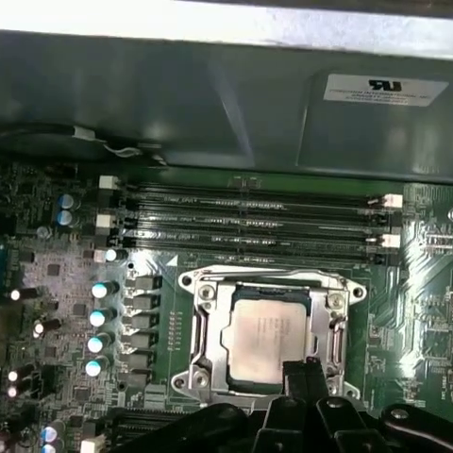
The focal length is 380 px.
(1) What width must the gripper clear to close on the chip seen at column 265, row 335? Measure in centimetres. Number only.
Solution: 4
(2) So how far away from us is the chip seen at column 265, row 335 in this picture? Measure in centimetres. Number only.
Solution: 20
